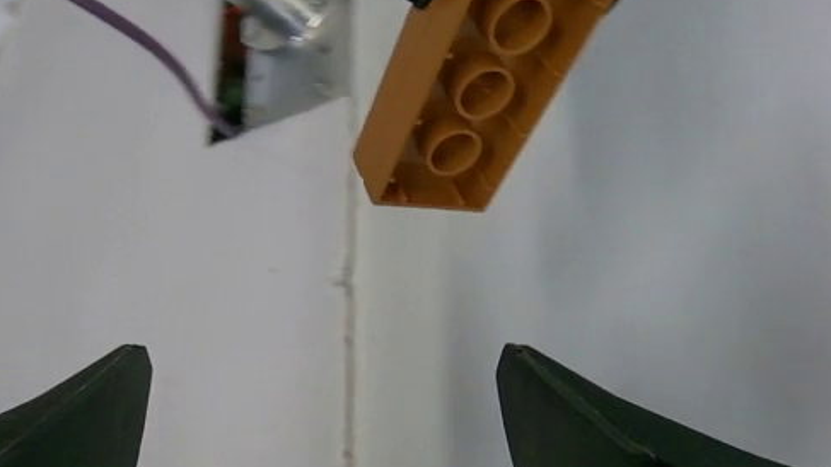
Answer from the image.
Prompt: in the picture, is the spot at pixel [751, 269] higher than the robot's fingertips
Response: Yes.

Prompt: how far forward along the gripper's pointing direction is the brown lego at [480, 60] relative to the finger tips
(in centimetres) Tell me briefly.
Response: 3.9 centimetres forward.

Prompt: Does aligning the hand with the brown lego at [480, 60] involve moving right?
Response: yes

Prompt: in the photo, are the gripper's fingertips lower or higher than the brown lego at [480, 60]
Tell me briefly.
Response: The gripper's fingertips are lower in the photo.

